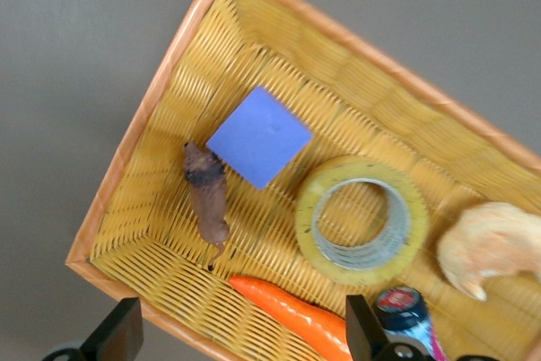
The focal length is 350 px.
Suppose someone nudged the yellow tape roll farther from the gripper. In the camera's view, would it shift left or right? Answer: Right
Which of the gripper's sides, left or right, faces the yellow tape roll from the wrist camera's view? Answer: Right
